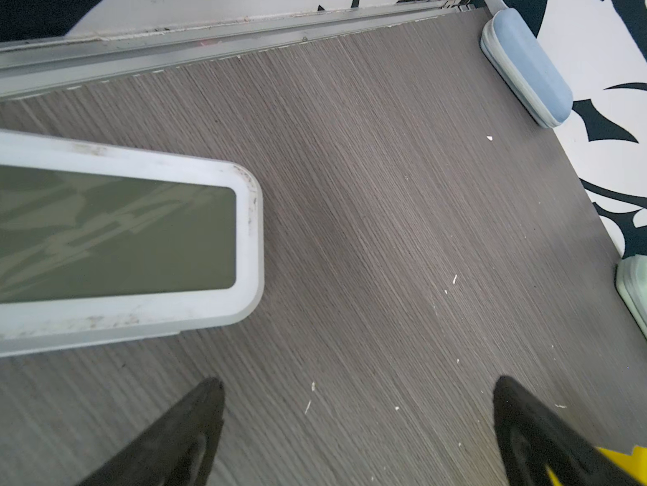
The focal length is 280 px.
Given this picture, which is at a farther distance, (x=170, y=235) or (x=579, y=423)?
(x=579, y=423)

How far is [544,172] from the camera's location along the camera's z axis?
391mm

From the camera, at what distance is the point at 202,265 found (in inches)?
5.04

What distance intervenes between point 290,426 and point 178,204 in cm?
13.1

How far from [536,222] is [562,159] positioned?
18.1 centimetres

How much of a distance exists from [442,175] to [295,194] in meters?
0.17

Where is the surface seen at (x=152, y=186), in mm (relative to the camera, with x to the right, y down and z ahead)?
(-73, -23, 128)

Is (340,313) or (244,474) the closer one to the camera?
(244,474)

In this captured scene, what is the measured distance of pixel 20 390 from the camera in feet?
0.43

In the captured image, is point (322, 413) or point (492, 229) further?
point (492, 229)

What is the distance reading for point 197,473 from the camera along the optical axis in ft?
0.28

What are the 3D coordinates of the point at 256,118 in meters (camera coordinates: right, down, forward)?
(-0.048, -0.085, 0.211)

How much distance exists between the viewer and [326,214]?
0.707 ft

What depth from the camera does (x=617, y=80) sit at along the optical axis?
38.4cm

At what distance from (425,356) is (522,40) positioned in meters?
0.43

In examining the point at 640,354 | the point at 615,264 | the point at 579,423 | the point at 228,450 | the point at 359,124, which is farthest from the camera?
the point at 615,264

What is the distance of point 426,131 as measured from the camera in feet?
0.96

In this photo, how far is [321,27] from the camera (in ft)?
1.00

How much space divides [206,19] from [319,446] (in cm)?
33.7

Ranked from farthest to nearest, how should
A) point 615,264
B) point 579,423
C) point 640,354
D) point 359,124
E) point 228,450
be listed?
point 615,264
point 640,354
point 579,423
point 359,124
point 228,450

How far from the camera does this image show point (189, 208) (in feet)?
0.43

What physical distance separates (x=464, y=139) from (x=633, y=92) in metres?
0.32

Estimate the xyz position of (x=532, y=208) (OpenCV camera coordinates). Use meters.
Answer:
(0.281, -0.043, 0.351)
